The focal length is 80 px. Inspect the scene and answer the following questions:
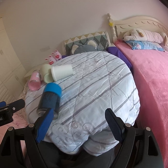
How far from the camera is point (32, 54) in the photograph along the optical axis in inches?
58.60

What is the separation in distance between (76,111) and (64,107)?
0.045 m

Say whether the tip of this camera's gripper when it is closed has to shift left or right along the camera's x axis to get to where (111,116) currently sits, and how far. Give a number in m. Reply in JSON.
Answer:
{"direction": "right", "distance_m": 0.043}

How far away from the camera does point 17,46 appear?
131.4 centimetres

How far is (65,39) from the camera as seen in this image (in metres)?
1.195

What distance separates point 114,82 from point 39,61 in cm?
184.0

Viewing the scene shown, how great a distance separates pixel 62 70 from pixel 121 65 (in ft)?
0.886

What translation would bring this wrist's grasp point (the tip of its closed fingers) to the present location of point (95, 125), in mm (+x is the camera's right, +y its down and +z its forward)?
(38, 60, 56)

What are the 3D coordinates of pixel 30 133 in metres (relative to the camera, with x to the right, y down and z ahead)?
(-0.053, 0.049, 0.055)

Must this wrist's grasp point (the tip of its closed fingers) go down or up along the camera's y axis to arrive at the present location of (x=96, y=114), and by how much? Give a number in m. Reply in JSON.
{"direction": "down", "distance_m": 0.033}

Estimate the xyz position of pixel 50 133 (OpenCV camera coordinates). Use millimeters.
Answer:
(-103, 153, 198)

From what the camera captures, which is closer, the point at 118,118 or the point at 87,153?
the point at 118,118

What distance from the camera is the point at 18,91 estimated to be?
1510mm

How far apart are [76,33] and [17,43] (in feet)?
4.971

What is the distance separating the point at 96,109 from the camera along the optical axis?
204mm

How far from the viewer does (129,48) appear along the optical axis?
33.20 inches

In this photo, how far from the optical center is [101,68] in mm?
352

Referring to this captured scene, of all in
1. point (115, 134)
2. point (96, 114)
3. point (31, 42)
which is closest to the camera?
point (115, 134)

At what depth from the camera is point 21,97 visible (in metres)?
1.148

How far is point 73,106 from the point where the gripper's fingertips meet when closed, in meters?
0.111

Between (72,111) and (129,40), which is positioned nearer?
(72,111)

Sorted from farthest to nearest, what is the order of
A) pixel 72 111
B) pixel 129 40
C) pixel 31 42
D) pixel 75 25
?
1. pixel 31 42
2. pixel 75 25
3. pixel 129 40
4. pixel 72 111

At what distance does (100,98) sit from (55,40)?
1462mm

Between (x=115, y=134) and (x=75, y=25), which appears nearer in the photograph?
(x=115, y=134)

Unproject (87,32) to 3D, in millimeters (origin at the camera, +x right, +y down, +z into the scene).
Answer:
(72, -862, 1131)

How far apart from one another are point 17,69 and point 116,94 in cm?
226.9

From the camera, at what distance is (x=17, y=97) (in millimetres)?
1462
